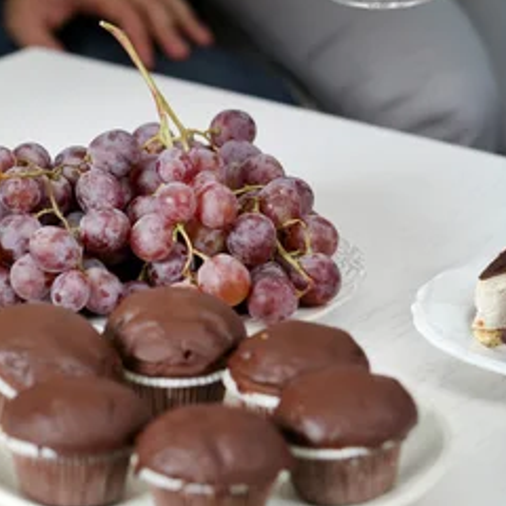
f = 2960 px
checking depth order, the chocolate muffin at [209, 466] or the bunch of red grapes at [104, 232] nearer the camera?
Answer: Between the chocolate muffin at [209, 466] and the bunch of red grapes at [104, 232], the lens is nearest to the chocolate muffin.
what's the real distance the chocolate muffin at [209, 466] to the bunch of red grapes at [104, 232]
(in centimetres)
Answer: The Euclidean distance from the chocolate muffin at [209, 466] to the bunch of red grapes at [104, 232] measures 23.3 centimetres.
